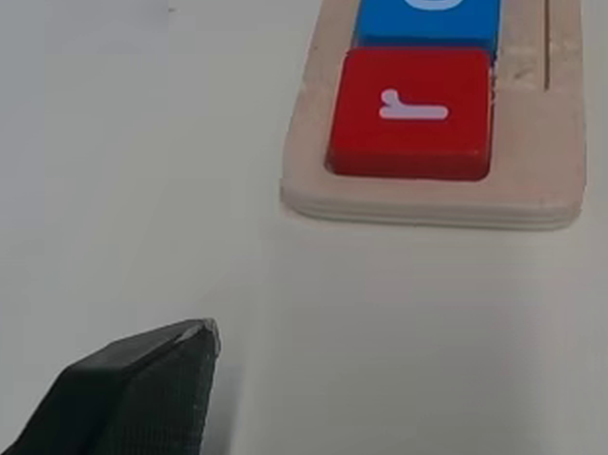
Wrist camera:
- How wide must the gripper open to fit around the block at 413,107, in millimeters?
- 31 millimeters
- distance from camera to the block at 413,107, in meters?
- 0.152 meters
